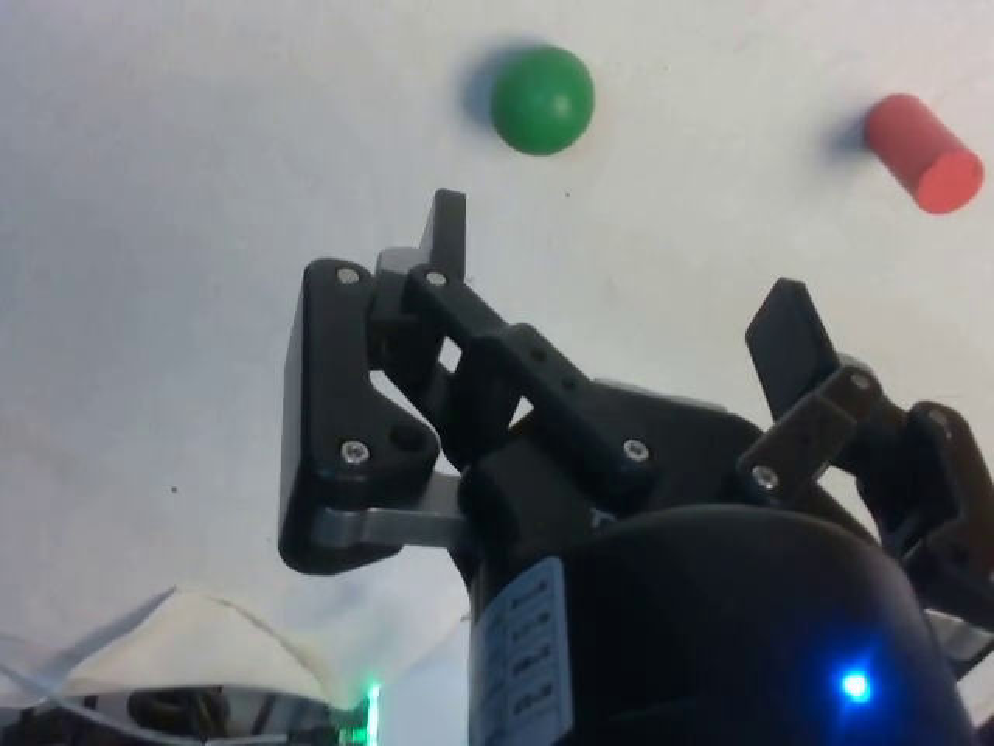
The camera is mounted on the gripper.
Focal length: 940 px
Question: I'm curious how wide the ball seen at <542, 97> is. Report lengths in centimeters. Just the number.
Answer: 4.2

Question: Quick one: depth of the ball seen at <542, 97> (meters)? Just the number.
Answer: 0.377

